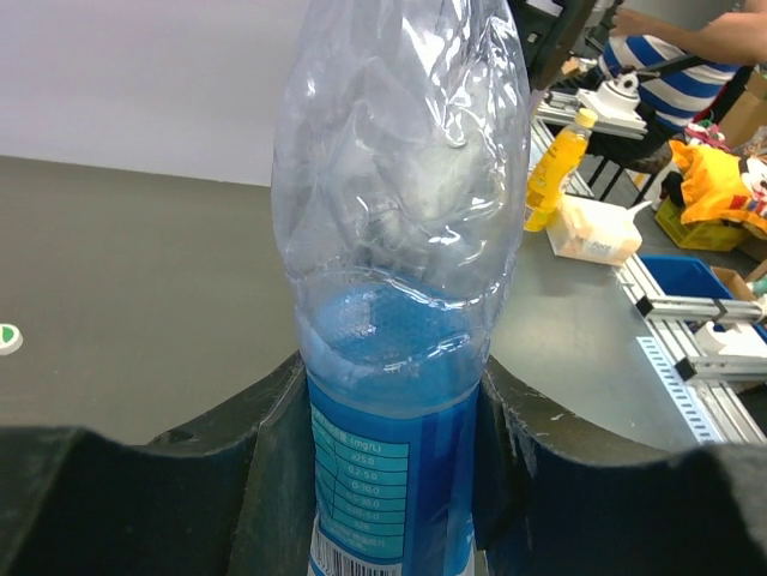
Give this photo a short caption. Gripper holding a water bottle
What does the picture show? A black gripper holds a clear plastic bottle with a blue label above a grey table, with a yellow bottle, a tissue pack and a person in a striped top in the background.
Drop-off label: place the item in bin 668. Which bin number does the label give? Bin 668
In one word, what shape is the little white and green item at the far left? Round
